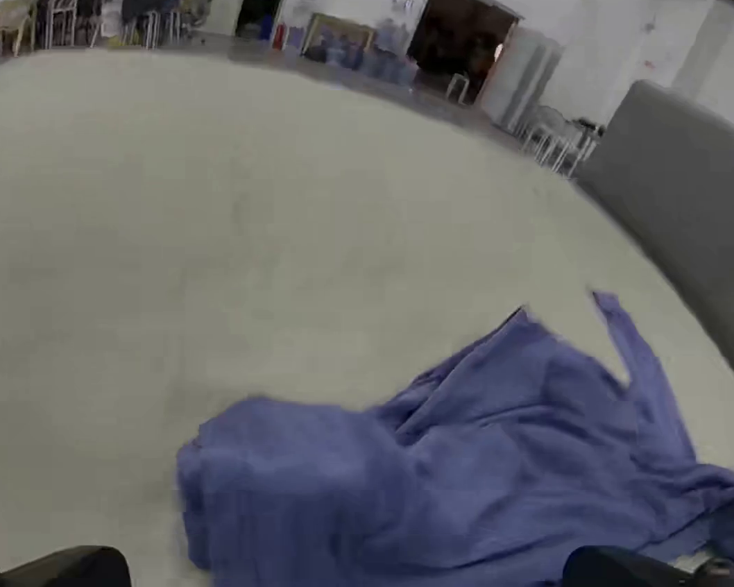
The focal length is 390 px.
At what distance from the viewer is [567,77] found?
644.9 cm

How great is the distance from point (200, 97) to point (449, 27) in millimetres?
7361

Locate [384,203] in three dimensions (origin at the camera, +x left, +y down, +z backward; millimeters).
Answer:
(-23, -116, -505)

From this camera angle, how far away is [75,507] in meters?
0.135

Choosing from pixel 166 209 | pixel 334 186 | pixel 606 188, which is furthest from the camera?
pixel 606 188

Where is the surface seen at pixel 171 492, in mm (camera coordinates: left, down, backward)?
(98, 96, -162)

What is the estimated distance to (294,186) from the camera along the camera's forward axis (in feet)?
1.511

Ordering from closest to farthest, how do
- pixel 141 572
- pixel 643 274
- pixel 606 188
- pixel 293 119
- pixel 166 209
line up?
pixel 141 572 < pixel 166 209 < pixel 293 119 < pixel 643 274 < pixel 606 188

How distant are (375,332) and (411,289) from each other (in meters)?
0.081

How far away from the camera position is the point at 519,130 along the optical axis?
6270 mm

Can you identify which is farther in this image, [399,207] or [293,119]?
[293,119]

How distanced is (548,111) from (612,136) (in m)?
5.927

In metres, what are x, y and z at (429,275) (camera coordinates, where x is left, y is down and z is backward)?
(-0.065, -0.020, -0.406)

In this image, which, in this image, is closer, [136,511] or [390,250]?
[136,511]

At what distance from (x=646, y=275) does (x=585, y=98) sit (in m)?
8.021

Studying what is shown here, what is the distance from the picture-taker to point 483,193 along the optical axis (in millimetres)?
720

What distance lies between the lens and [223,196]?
0.390 meters

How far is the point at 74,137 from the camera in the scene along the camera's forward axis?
1.339 feet

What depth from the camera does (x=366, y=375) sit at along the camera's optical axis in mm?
270

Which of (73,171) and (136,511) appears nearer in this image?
(136,511)

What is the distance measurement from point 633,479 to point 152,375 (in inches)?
15.47

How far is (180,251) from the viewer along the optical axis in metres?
0.302

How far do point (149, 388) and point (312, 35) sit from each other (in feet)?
21.622
